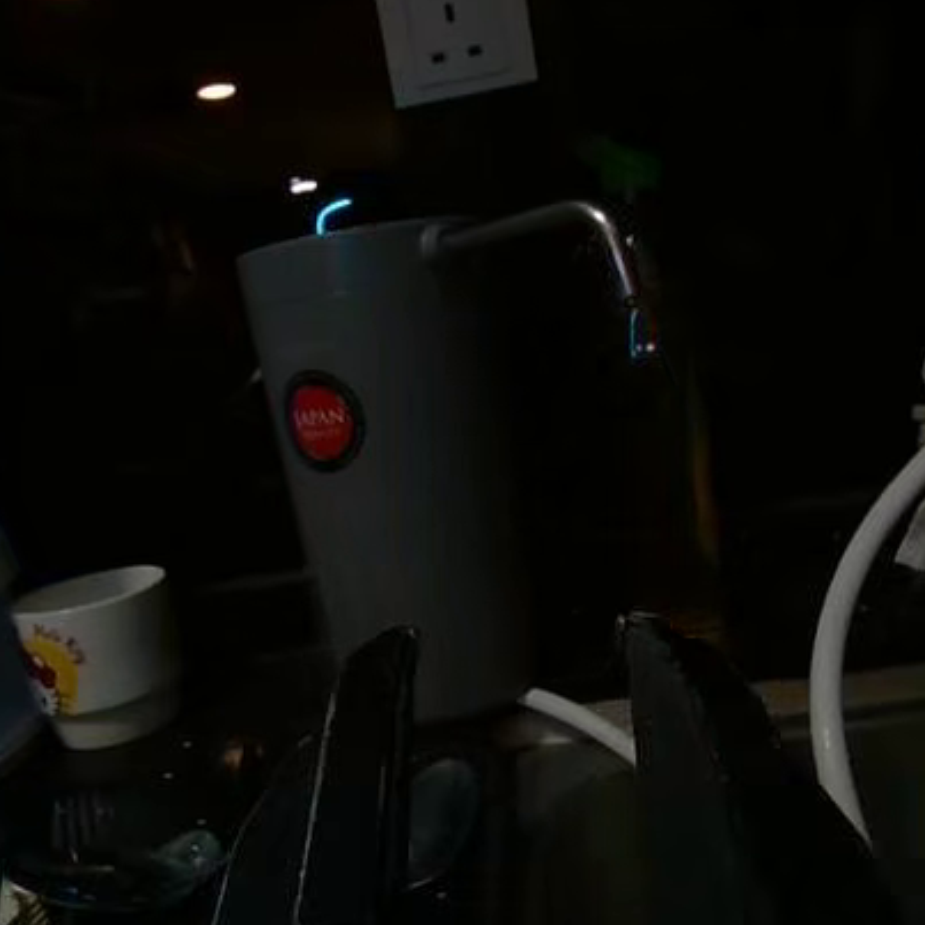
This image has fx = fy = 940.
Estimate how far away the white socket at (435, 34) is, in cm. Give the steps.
Actual size ≈ 8.0 cm
Endpoints: (384, 43), (529, 19)
Size in the image = √((529 − 384)² + (43 − 19)²) = 147 px
Depth = focal length × actual size / size in the image = 940 × 8.0 / 147 = 51.2 cm
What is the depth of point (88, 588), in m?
0.535
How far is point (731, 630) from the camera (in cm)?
52.3
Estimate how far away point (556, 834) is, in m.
0.430
